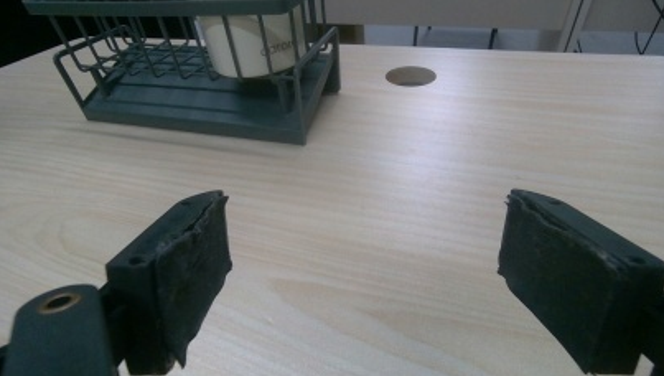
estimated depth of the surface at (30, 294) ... 188 millimetres
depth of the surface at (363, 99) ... 326 millimetres
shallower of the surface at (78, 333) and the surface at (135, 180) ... The surface at (78, 333)
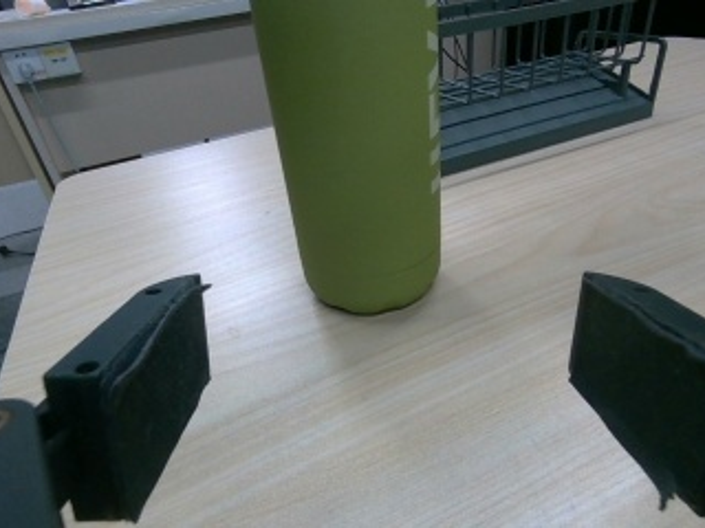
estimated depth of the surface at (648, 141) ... 369 millimetres
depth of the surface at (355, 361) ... 207 millimetres
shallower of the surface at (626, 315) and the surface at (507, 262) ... The surface at (626, 315)
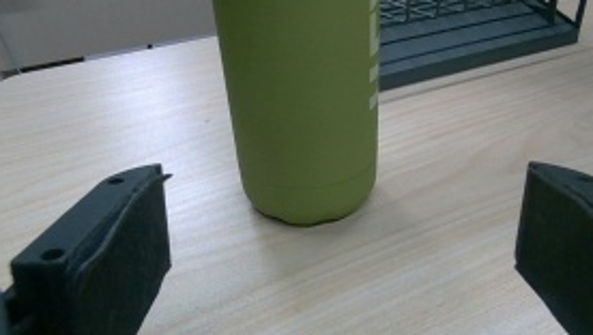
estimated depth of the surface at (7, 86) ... 438 millimetres
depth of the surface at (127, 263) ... 80 millimetres
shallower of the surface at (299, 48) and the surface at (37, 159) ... The surface at (299, 48)
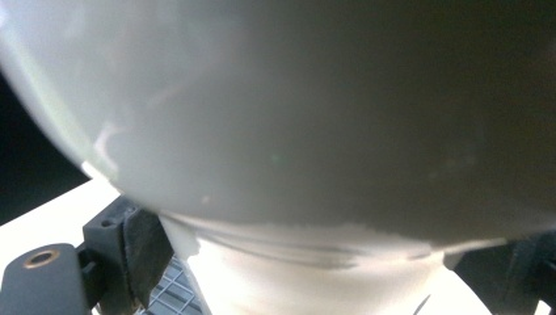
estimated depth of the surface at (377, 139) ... 43 millimetres
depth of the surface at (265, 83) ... 41 millimetres
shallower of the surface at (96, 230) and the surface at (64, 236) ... The surface at (96, 230)
